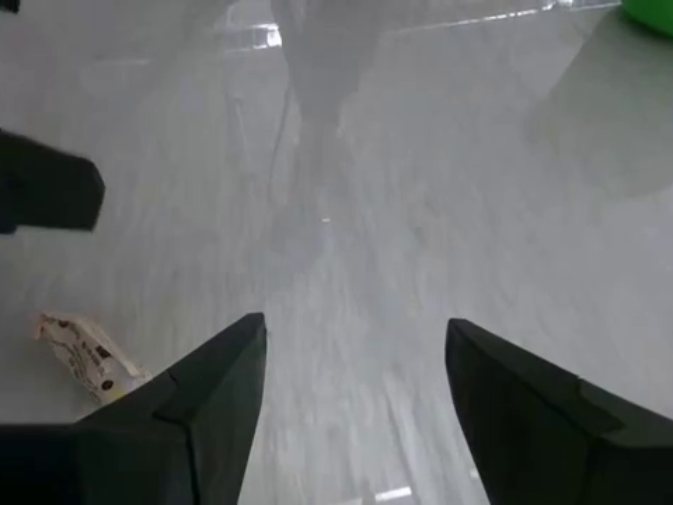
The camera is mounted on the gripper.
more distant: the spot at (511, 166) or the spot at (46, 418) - the spot at (511, 166)
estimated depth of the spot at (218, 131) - 295 mm
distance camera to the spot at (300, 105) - 314 mm
